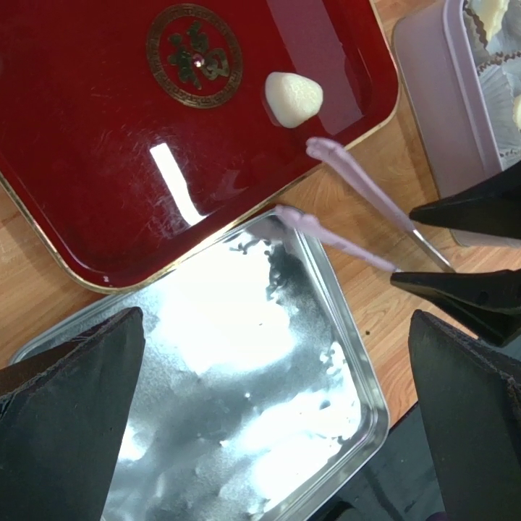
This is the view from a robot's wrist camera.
Q1. i'm wondering: would 6.3 centimetres forward take the fingertips past the red tray at (103, 96)?
A1. No

Q2. The shiny silver rectangular metal tray at (257, 424) stays where it is. Does the red tray at (103, 96) need to move up or down in the image to get there?
A2. Down

Q3. Is the red tray at (103, 96) to the left or right of the shiny silver rectangular metal tray at (257, 424) in the image?
A3. Left

Q4. If the camera-carrying gripper advances 4 centimetres, do the fingertips stop short of the point even with the shiny silver rectangular metal tray at (257, 424)?
A4. No

